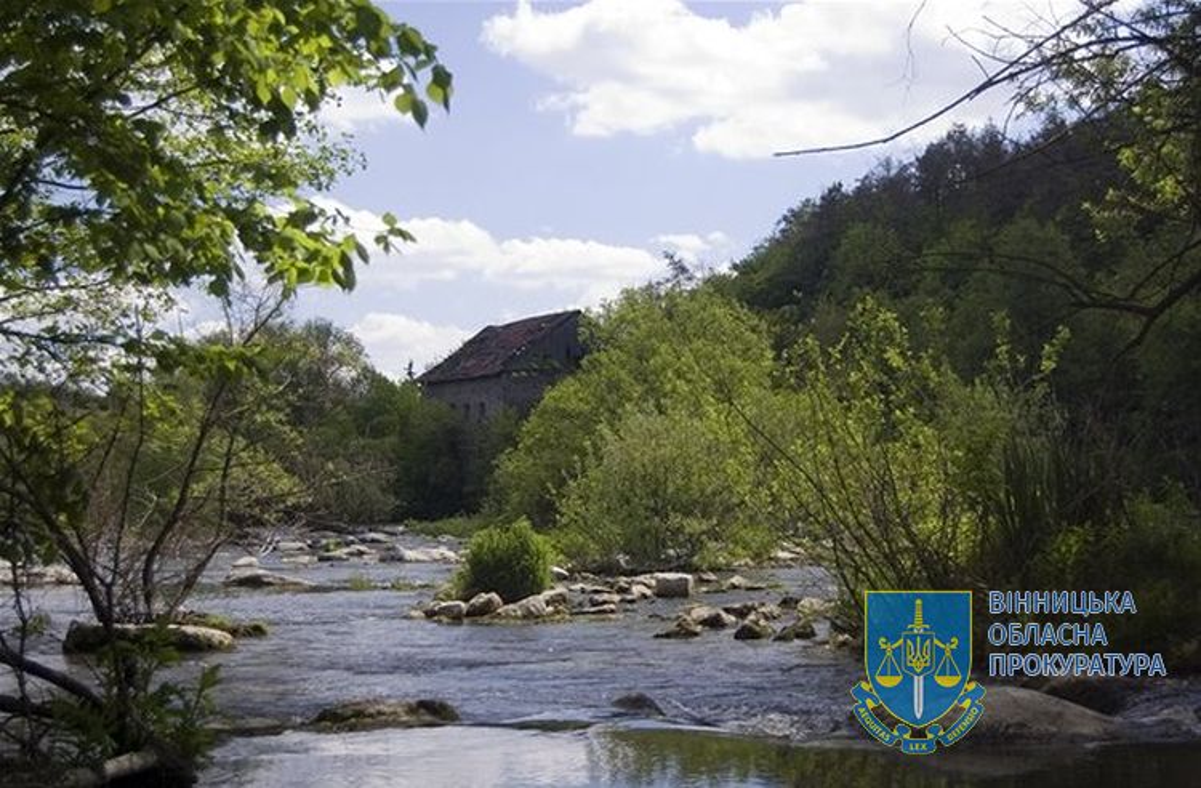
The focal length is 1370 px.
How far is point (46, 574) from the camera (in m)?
8.86
